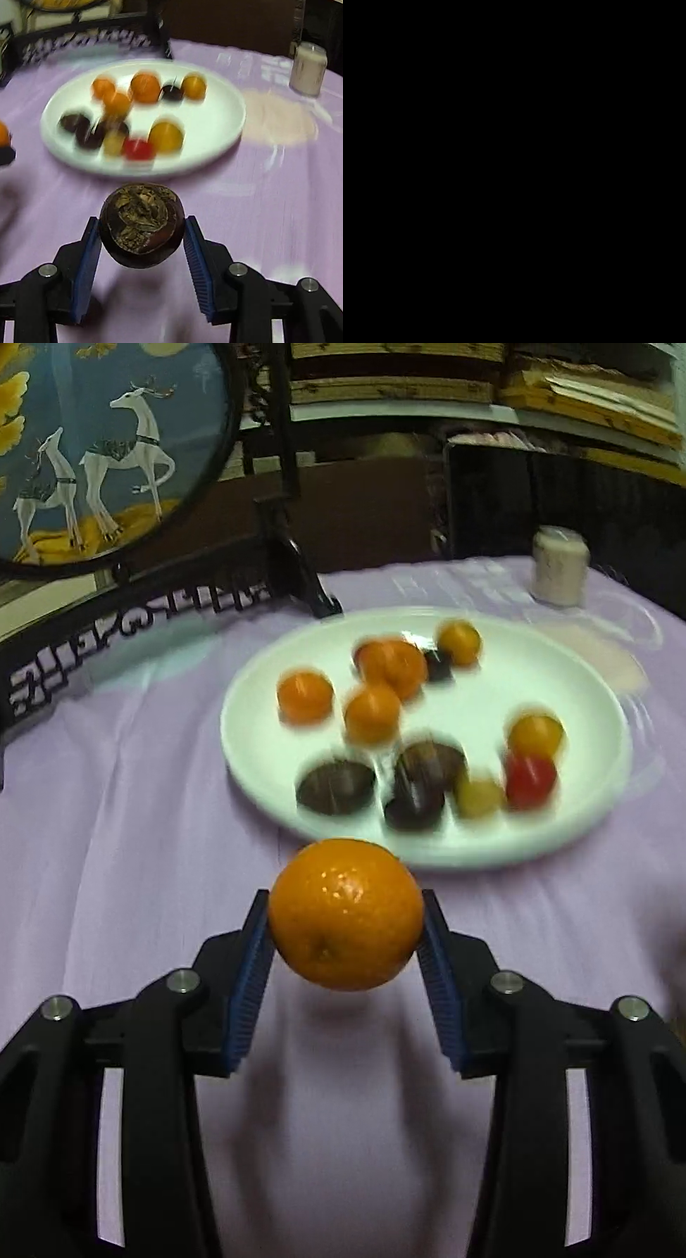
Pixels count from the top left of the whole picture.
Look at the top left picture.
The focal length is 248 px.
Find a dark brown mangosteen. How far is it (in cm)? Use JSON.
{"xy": [142, 229], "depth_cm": 10.3}
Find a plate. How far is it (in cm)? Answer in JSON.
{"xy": [228, 108], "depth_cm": 30.7}
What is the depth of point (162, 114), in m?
0.33
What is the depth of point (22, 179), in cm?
25.7
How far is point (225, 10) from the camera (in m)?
0.91
